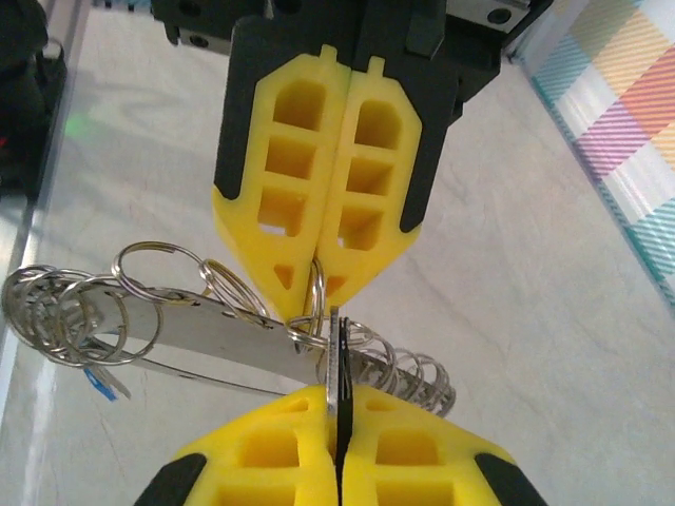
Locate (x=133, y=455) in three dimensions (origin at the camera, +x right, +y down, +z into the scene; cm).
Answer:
(-14.7, 14.9, 30.4)

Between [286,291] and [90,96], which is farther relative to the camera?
[90,96]

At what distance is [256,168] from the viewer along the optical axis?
0.09 meters

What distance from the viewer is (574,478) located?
1.239 ft

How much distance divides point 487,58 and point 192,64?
0.52 metres

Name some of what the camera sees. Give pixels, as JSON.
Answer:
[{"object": "key", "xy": [336, 353]}, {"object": "blue tag", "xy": [98, 383]}]

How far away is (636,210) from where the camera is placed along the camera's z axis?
597 mm

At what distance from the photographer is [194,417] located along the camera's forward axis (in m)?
0.33

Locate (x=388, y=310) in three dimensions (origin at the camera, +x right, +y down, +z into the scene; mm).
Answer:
(57, 57, 422)

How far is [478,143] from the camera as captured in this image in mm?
605

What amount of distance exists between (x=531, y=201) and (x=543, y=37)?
39.7cm

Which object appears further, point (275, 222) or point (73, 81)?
point (73, 81)

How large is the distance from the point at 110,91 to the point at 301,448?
53.8cm

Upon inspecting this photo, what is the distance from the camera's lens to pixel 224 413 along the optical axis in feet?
1.10

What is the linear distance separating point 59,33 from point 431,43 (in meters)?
0.60

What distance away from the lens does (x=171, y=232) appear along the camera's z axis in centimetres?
40.7

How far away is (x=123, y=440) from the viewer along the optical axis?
0.31 metres
